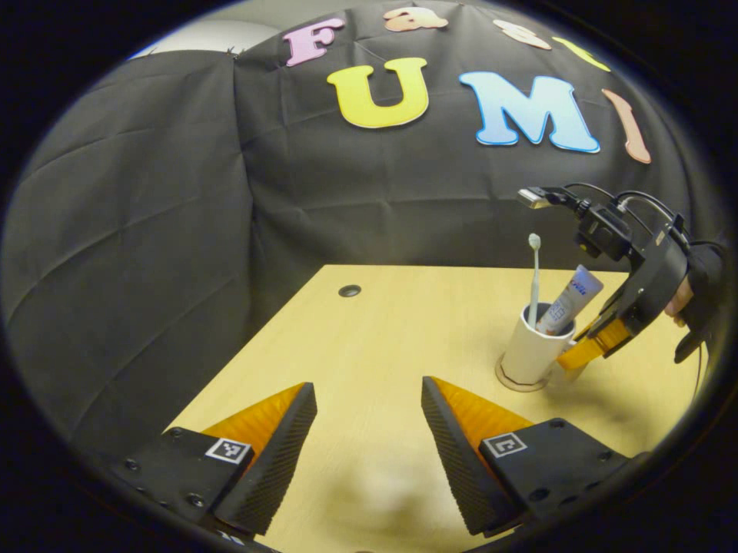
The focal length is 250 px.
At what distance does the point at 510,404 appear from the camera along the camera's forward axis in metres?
0.254

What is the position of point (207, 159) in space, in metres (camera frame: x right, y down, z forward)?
(-0.527, -0.447, 0.597)

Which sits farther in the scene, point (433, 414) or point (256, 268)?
point (256, 268)

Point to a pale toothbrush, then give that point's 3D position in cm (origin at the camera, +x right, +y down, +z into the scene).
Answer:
[535,285], at (20.6, 1.1, 25.4)

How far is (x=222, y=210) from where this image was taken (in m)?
0.706

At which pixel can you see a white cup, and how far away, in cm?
(531,349), 24.6 cm

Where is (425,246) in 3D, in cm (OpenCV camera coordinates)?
(14.8, -9.1, 62.9)

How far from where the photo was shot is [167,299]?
0.564 m

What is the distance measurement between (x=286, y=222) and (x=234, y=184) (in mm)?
269

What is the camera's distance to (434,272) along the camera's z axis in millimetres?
643

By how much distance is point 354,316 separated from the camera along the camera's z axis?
0.505 meters

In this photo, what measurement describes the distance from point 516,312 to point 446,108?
55.0 centimetres

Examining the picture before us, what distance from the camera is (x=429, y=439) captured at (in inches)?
9.17

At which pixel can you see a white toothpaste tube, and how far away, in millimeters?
(570, 298), 209 millimeters

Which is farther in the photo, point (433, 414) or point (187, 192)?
point (187, 192)

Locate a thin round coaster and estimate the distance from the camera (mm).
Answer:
(508, 382), 287 mm

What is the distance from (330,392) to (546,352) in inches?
12.03

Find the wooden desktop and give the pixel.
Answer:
[379,338]

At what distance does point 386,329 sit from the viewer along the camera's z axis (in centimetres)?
45.5

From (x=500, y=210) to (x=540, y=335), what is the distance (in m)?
0.399

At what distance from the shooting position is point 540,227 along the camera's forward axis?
48.8 centimetres

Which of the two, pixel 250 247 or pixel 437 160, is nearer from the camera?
pixel 437 160
